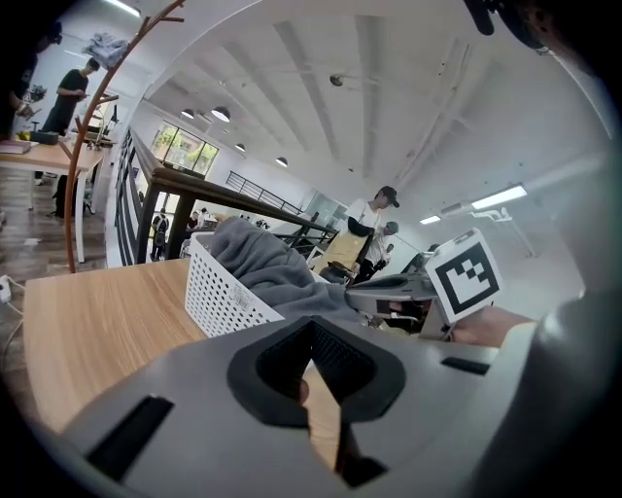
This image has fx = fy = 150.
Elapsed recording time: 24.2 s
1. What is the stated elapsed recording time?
The stated elapsed recording time is 24.2 seconds.
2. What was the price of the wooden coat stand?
Cannot be determined from the photo.
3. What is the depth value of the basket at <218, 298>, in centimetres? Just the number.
24
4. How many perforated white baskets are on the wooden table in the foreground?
There is one perforated white basket on the table.
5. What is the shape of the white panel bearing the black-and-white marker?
Approximately square.
